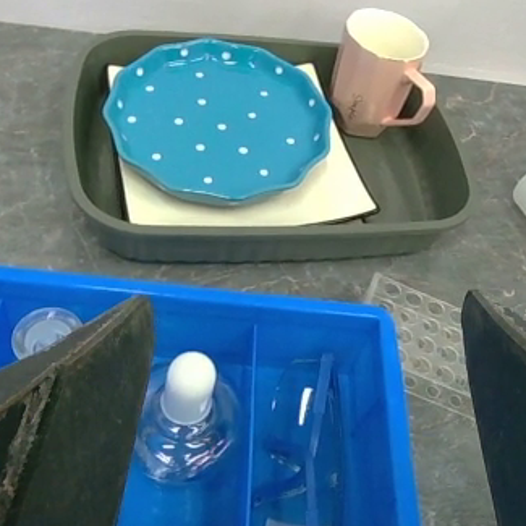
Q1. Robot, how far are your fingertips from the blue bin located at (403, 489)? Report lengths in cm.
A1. I estimate 25.0 centimetres.

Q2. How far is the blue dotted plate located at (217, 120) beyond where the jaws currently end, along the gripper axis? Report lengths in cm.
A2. 35.9 centimetres more.

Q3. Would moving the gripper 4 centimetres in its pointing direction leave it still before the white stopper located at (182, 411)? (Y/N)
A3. Y.

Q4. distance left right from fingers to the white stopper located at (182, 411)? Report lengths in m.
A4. It comes to 0.073 metres left.

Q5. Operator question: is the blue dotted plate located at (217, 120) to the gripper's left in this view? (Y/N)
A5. Y.

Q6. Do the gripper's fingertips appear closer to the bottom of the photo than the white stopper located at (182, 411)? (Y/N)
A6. N.

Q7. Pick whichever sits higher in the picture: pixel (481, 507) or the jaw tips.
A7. The jaw tips are higher in the picture.

